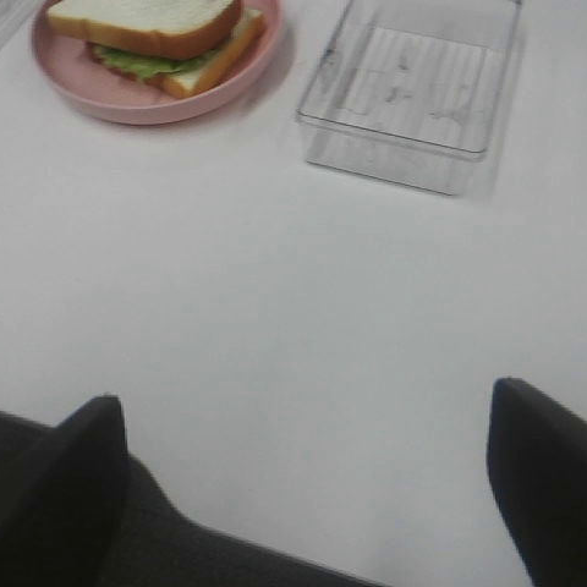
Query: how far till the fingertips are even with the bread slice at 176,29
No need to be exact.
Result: 38 centimeters from the fingertips.
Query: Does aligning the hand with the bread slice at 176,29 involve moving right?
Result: no
